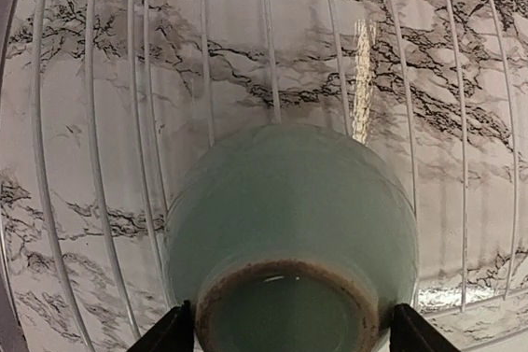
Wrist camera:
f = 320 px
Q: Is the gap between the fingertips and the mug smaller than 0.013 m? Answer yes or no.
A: No
